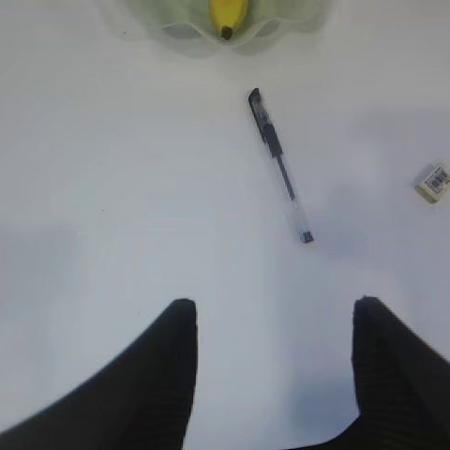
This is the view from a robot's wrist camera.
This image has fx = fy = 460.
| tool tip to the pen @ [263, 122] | 32 cm |
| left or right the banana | left |
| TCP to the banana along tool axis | 33 cm |
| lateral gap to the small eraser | right: 15 cm |
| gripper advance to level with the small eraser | 30 cm |
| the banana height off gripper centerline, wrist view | up: 8 cm |
